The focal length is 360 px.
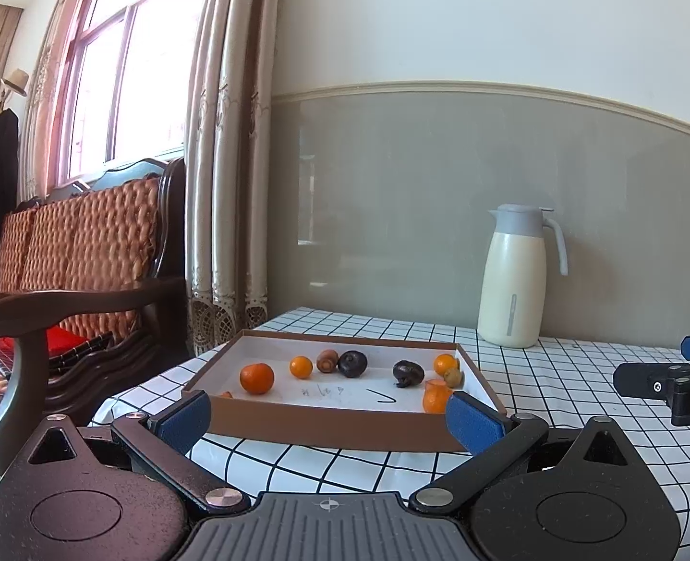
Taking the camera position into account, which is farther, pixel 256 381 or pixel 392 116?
pixel 392 116

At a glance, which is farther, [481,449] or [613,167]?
[613,167]

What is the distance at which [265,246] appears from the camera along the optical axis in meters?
0.87

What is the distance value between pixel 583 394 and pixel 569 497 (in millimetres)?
513

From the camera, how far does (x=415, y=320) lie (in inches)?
32.63

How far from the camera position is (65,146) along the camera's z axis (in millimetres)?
1425

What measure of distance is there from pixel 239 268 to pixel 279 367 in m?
0.42

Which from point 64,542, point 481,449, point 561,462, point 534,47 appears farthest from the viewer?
point 534,47

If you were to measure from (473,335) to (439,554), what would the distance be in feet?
2.38

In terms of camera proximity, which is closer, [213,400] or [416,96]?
[213,400]

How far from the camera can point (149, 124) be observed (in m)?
1.20

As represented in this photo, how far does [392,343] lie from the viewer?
52.6cm

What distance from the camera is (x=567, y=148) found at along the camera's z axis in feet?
2.19

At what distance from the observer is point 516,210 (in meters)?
0.62

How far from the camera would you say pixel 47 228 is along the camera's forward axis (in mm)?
1101

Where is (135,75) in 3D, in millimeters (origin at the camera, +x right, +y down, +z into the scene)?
(-902, -929, 1196)

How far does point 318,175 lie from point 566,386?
0.71 meters

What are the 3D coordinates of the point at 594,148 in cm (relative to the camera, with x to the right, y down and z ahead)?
(57.8, -31.8, 64.5)

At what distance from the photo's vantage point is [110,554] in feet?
0.11

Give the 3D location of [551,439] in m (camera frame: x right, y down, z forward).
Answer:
(0.058, 0.043, 0.081)

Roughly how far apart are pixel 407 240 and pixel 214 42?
28.39 inches

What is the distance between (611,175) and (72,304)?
46.67 inches

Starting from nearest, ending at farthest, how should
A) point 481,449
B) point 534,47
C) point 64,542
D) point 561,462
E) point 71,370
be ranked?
point 64,542, point 561,462, point 481,449, point 71,370, point 534,47
